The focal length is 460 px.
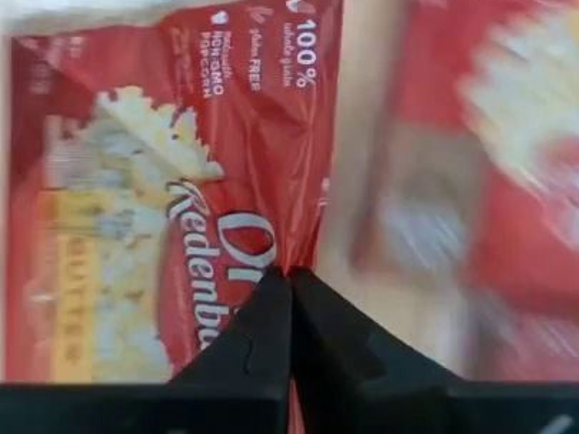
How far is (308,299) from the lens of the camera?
0.09 m

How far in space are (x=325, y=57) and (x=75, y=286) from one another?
91 mm

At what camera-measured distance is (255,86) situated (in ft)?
0.38

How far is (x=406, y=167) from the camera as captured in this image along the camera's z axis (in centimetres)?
13.8

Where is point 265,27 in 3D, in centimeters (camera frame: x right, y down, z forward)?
(-0.6, -4.8, 11.6)

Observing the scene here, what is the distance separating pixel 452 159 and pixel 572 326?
5.7 cm

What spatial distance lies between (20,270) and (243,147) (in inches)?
2.96

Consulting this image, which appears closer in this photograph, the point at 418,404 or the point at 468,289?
the point at 418,404

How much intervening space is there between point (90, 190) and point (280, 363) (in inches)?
3.39

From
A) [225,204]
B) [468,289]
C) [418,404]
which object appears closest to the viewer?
[418,404]

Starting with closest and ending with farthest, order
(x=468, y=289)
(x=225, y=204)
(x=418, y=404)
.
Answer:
1. (x=418, y=404)
2. (x=225, y=204)
3. (x=468, y=289)

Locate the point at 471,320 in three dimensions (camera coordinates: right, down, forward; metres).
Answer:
(0.054, 0.031, 0.145)

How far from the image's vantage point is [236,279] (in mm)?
116

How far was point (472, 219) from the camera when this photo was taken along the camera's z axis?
0.14m

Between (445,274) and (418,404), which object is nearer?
(418,404)

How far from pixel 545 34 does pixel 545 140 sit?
1.17 inches

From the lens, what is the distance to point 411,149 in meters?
0.14

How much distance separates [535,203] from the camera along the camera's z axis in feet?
0.45

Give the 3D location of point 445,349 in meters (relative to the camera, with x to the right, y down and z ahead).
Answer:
(0.047, 0.040, 0.147)

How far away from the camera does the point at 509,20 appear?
0.14 m

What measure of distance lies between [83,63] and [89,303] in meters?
0.07

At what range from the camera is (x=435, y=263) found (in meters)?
0.14
